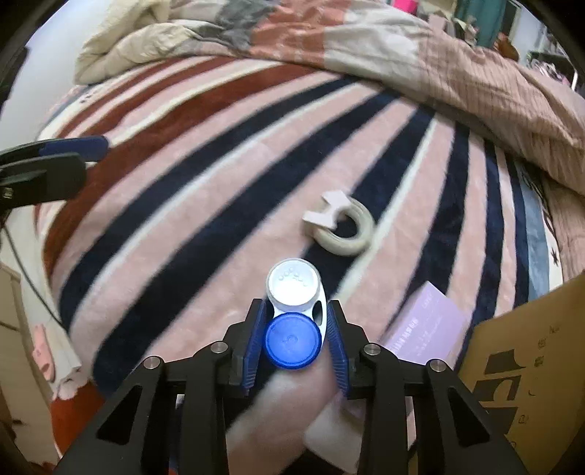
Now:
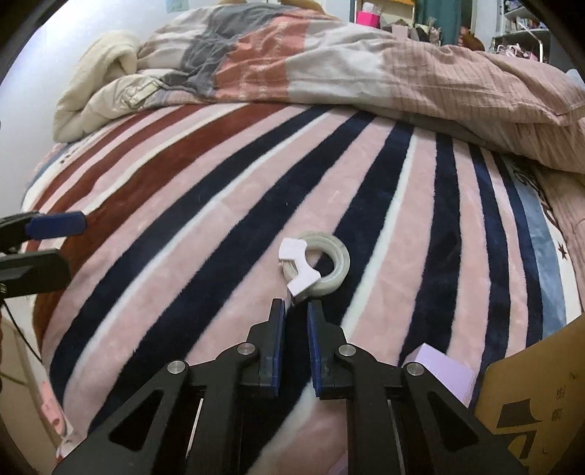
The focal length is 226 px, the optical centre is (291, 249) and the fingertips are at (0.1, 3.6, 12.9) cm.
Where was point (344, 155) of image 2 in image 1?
[371, 122]
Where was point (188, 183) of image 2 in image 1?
[226, 122]
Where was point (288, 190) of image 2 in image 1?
[322, 141]
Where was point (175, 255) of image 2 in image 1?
[213, 181]
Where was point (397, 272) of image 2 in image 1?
[408, 223]
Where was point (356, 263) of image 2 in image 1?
[374, 209]
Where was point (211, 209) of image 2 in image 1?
[250, 147]
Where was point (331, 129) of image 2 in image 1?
[360, 98]
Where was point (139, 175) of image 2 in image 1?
[173, 112]
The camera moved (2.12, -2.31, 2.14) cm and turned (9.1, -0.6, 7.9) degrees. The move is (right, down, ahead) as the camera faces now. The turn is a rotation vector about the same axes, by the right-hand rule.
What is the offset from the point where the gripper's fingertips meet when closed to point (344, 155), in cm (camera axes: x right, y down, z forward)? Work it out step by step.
Match in image 1: (371, 122)
Lens distortion: too large to triangulate
Depth by eye ≈ 22.4 cm
Right of the camera ≈ 5.8 cm
Down from the camera ≈ -10.2 cm
Offset = (right, down, depth) - fingertips = (5.8, -10.2, 22.4) - (0.1, 3.6, 12.9) = (5.7, -13.8, 9.5) cm
Between the fingers? no
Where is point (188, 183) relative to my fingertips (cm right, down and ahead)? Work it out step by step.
Match in image 1: (226, 122)
Lens distortion: large, but it mostly cancels out here
Corrected for the turn = (226, 122) rotated by (-9.1, 0.6, -7.9) degrees = (220, 175)
Disparity in x = 220 - 188 = 32 px
Pixels from centre = 220 - 291 = -71 px
Depth = (focal length · move right - pixels from centre · move ahead) / disparity = (226 · 2.12 - (-71) · 2.14) / 32 = (479.12 - (-151.94)) / 32 = 631.06 / 32 = 19.7 cm
Right of the camera ≈ -10.1 cm
Down from the camera ≈ -6.4 cm
Offset = (right, down, depth) - fingertips = (-10.1, -6.4, 19.7) - (0.1, 3.6, 12.9) = (-10.2, -10.0, 6.8) cm
Between the fingers? no
